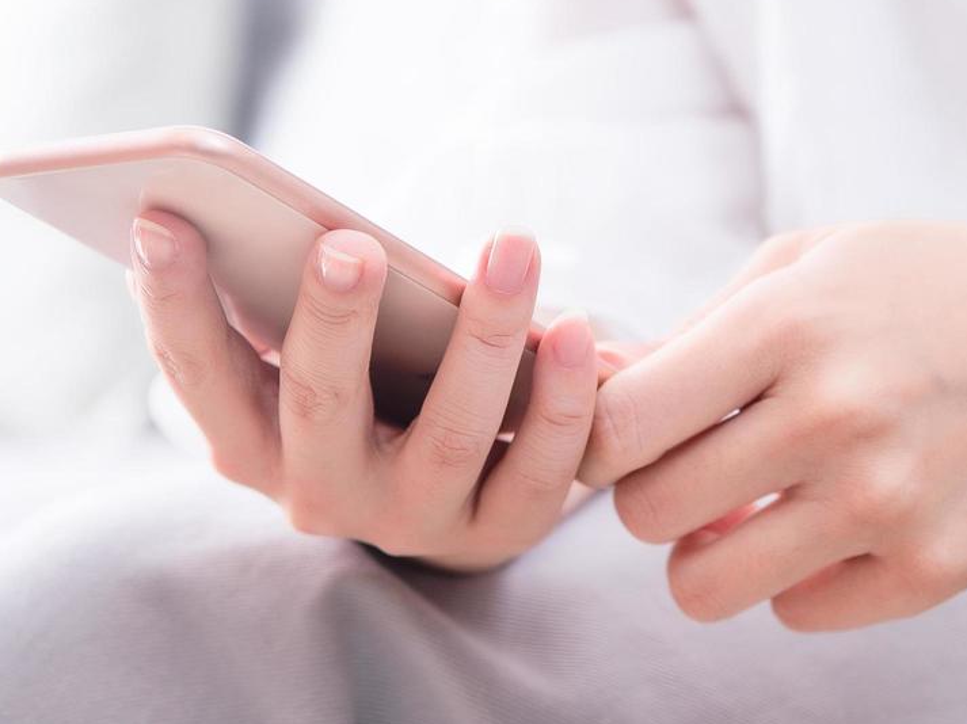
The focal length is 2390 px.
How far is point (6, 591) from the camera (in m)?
0.599
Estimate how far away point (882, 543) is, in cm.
58.3
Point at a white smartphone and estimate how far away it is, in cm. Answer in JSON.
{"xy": [244, 240], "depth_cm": 53.4}
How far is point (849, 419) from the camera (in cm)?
56.3
